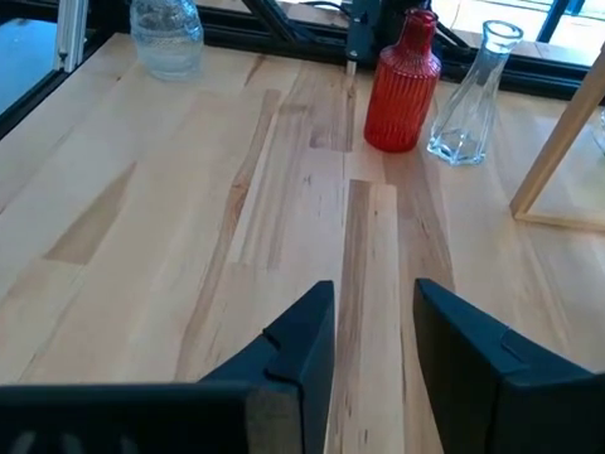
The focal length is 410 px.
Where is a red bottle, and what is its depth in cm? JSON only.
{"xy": [409, 67], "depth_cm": 36.6}
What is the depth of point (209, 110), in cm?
43.6
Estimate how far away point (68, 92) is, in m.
0.43
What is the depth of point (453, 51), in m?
0.54
